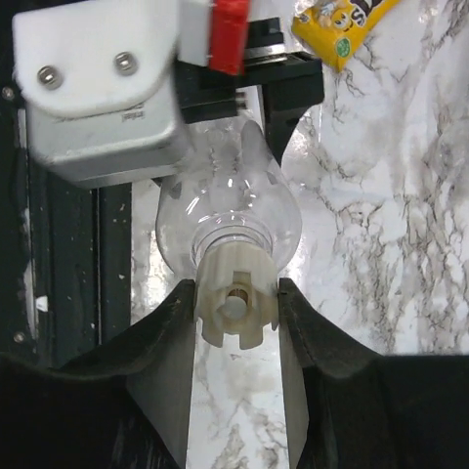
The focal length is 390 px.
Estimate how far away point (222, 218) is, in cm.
16.4
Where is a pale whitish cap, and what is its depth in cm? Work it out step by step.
Position in the image: (237, 274)
Opposite edges: (236, 241), (236, 334)
Size in the image = 334 - 241 = 93 px
Actual size ~ 3.4 cm
Depth = focal length * actual size / size in the image = 390 * 3.4 / 93 = 14.3 cm
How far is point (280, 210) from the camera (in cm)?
17.5
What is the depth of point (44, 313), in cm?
39.2
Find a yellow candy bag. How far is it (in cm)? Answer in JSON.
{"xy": [333, 26], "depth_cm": 33.0}
